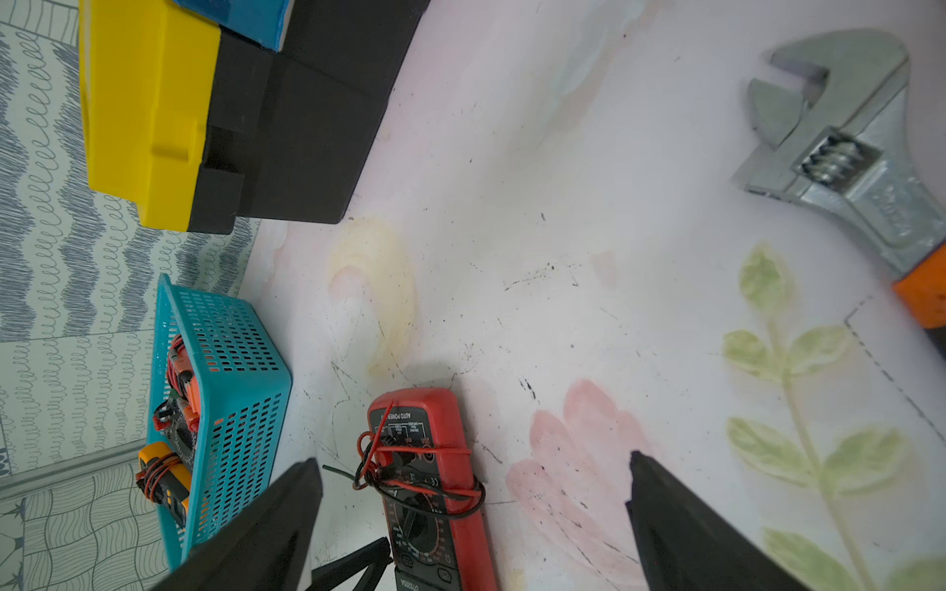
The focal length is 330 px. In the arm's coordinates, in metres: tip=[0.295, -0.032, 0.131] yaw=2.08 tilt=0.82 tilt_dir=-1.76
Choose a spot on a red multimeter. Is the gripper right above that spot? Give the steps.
Red multimeter: pixel (438, 548)
Going straight down, the gripper lands at: (605, 391)
Offset right in the picture: about -0.102 m
Offset up in the picture: about -0.111 m
Picture right, in the arm's axes = (cos(yaw), sin(yaw)) = (cos(2.08), sin(2.08)) = (-0.487, 0.873)
Picture up, in the arm's axes = (-sin(yaw), cos(yaw)) = (-0.873, -0.487)
Move = offset right * picture right + offset up * picture up = -0.102 * (-0.487, 0.873) + (-0.111) * (-0.873, -0.487) = (0.147, -0.035) m
Target = tip + move = (0.295, -0.032) + (0.147, -0.035) = (0.442, -0.067) m
Length of the move = sqrt(0.147^2 + (-0.035)^2) = 0.151 m
Lined up (within 0.02 m)? 0.151 >= 0.02, so no
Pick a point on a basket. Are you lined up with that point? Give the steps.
Basket: pixel (241, 372)
Going straight down, the gripper lands at: (605, 391)
Offset right in the picture: about -0.396 m
Offset up in the picture: about -0.034 m (as if seen from straight overhead; perspective puts the point's pixel above the landing spot)
Picture right, in the arm's axes = (cos(yaw), sin(yaw)) = (cos(2.08), sin(2.08)) = (-0.487, 0.873)
Picture up, in the arm's axes = (-sin(yaw), cos(yaw)) = (-0.873, -0.487)
Move = offset right * picture right + offset up * picture up = -0.396 * (-0.487, 0.873) + (-0.034) * (-0.873, -0.487) = (0.223, -0.329) m
Target = tip + move = (0.295, -0.032) + (0.223, -0.329) = (0.518, -0.361) m
Length of the move = sqrt(0.223^2 + (-0.329)^2) = 0.397 m
Lined up (within 0.02 m)? 0.397 >= 0.02, so no
